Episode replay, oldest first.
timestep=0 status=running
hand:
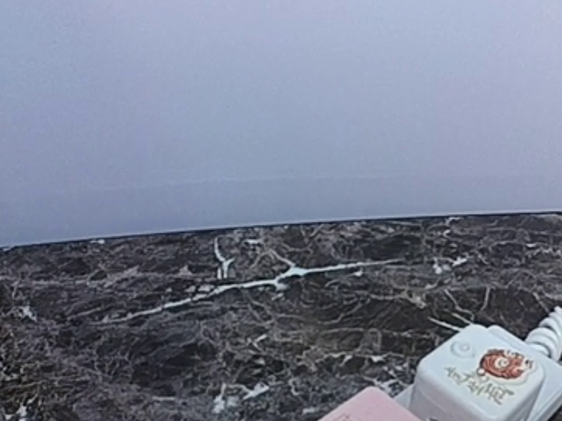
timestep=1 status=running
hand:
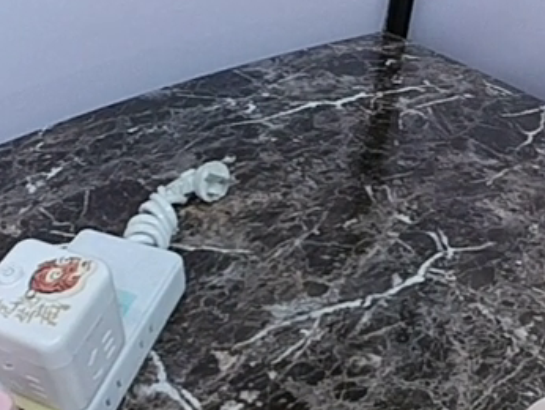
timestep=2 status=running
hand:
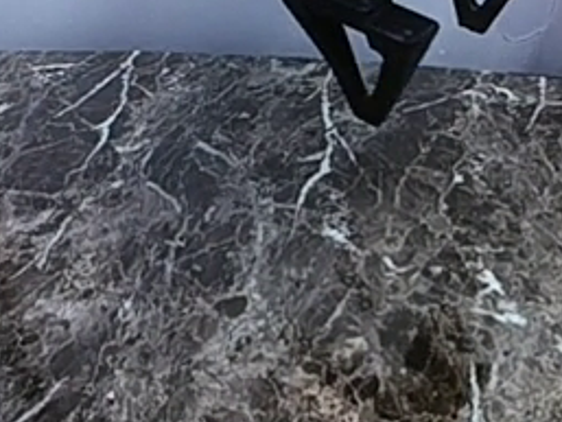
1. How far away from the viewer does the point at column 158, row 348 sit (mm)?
360
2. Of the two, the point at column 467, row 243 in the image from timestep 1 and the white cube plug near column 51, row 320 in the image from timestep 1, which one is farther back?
point at column 467, row 243 in the image from timestep 1
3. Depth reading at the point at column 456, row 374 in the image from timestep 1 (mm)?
307
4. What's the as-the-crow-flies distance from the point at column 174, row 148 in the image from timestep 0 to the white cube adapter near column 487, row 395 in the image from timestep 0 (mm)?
406
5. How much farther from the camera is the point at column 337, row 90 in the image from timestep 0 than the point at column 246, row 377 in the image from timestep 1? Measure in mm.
235
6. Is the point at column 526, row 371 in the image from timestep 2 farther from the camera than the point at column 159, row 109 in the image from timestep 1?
no
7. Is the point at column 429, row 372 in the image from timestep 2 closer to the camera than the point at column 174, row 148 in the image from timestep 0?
yes
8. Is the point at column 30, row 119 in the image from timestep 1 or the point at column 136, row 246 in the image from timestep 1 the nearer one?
point at column 136, row 246 in the image from timestep 1
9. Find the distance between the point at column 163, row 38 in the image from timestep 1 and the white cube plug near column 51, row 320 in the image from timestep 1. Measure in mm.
464
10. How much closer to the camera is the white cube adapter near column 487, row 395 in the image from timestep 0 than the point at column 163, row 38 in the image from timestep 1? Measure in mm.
366
